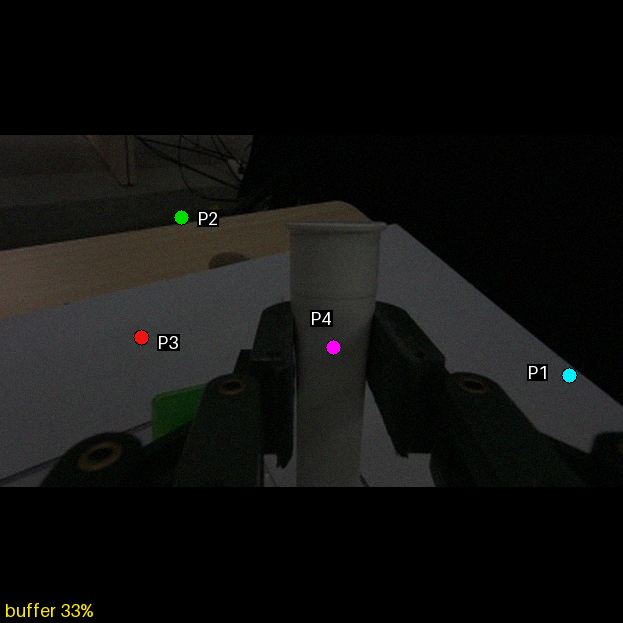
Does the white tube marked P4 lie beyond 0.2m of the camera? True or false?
False
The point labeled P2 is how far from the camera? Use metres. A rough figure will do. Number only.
1.43
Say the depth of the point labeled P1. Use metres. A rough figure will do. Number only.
0.37
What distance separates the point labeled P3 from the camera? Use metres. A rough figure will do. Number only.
0.25
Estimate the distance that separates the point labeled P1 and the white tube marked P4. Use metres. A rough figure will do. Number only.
0.38
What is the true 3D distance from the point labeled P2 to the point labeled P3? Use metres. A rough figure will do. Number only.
1.31
